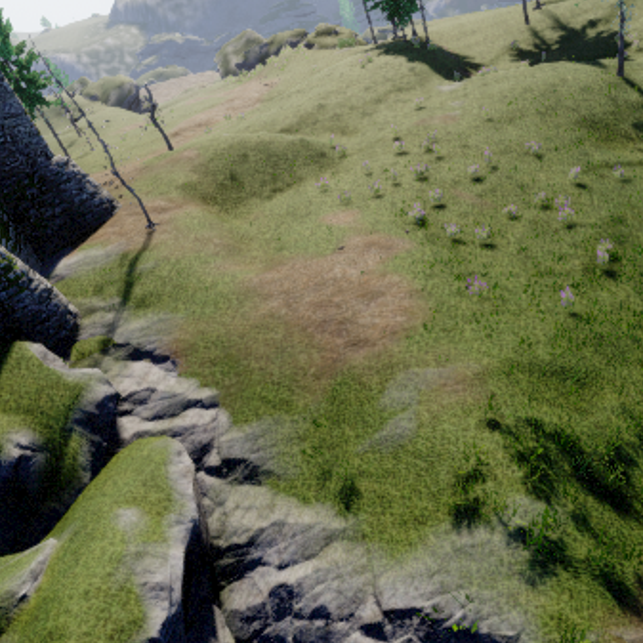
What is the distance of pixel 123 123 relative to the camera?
6449 centimetres

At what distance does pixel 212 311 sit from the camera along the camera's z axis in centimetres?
2211

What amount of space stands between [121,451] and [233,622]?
6.47 metres

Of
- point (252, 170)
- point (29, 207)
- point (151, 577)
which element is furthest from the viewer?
point (252, 170)

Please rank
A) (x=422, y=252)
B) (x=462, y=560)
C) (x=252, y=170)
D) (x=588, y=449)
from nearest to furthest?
(x=462, y=560) → (x=588, y=449) → (x=422, y=252) → (x=252, y=170)

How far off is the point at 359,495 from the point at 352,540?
1.15 m

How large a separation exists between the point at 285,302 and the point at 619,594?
13628 millimetres

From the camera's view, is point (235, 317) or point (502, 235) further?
point (502, 235)

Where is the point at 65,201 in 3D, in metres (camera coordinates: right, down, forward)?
(-12.36, -5.88, 30.26)

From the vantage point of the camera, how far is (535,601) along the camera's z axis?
10710 millimetres

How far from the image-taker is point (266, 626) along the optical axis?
1418 cm

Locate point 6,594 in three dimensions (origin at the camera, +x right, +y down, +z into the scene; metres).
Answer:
(-6.61, 5.75, 13.42)

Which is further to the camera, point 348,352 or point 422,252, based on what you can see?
point 422,252

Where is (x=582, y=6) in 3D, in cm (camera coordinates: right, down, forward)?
(2043, -2457, 4598)

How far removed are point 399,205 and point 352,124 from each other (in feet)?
41.9

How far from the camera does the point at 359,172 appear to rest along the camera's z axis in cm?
3053

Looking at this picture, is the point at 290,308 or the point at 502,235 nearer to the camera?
the point at 290,308

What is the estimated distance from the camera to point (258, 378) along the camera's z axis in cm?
1930

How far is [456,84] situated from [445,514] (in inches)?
1216

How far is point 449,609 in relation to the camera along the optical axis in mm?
11326

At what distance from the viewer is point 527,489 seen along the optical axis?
12718 mm

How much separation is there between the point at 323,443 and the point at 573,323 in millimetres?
8523

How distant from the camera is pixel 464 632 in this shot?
426 inches
